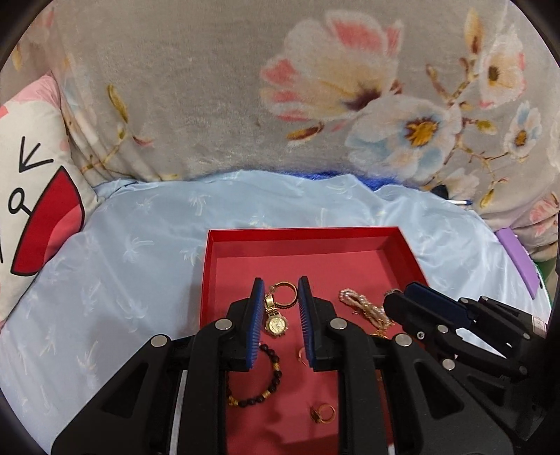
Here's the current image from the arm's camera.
Q: Give me the range from the camera to the point at (354, 161). Give it in cm.
A: 34.5 cm
Q: how far away is the point at (271, 310) from the camera in this shot
Give it in cm.
A: 20.7 cm
Q: Looking at this photo, what's the depth of the point at (153, 223)? Give it in cm.
A: 26.5 cm
Q: Which is the more distant of the point at (269, 56) and the point at (293, 87)?
A: the point at (293, 87)
Q: Let me know whether the point at (400, 91) is farther from the camera than 10 cm. Return a boolean.
A: true
Q: Report the point-to-point distance between the point at (190, 251) and the point at (354, 161). Give it in cm.
A: 29.5 cm
Q: how far away is the point at (153, 223) from the point at (271, 310)
Give it in cm.
A: 20.0 cm
